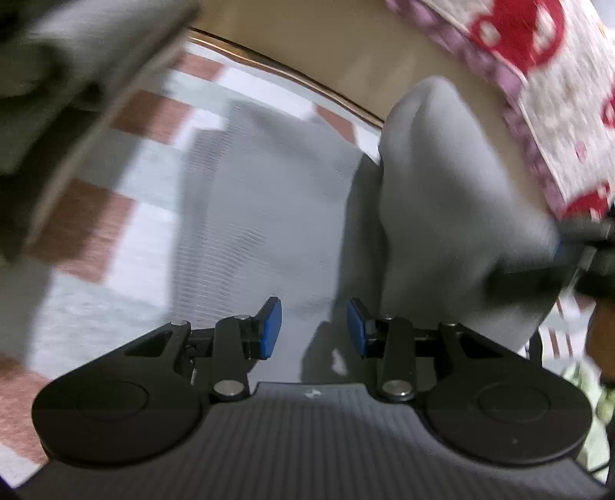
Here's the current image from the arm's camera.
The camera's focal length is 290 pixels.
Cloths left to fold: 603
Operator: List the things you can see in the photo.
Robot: There is a black gripper with blue-tipped fingers, grey fabric, a checked surface, a patterned red, pink and white cloth, and a blurry dark object at the right.
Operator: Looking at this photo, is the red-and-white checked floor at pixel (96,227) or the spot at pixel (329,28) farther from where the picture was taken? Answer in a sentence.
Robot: The more distant is the spot at pixel (329,28).
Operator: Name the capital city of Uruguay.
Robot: Montevideo
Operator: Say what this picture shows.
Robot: A black gripper with two blue-tipped fingers is positioned over grey fabric on a checked surface.
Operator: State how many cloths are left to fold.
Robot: There are 603 cloths left to fold.
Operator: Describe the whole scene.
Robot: A gripper reaches in from the bottom of the view towards grey fabric, part of which is raised on the right. More grey fabric sits in layers at the upper left, and a patterned cloth with red, pink and white areas is at the upper right. The surface underneath has reddish-brown and pale checks.
